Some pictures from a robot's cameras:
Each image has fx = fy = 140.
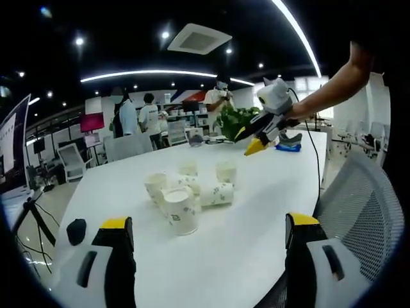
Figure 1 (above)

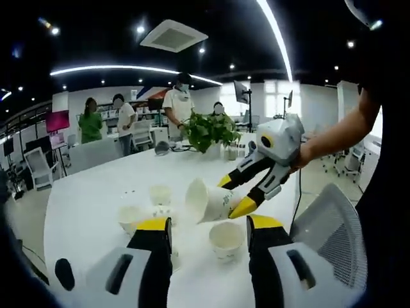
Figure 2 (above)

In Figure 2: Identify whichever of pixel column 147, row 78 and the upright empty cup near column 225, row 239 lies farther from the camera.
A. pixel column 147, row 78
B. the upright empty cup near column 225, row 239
A
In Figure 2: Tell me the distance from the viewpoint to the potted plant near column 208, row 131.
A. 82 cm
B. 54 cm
A
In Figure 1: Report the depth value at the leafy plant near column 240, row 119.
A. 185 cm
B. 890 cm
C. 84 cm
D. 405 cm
C
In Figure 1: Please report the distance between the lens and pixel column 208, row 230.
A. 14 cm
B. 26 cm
B
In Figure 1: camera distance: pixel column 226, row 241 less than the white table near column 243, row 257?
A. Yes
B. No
B
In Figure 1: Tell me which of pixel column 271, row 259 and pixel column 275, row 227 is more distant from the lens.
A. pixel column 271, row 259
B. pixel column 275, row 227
B
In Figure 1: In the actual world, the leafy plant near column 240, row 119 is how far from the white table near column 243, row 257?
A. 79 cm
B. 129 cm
A
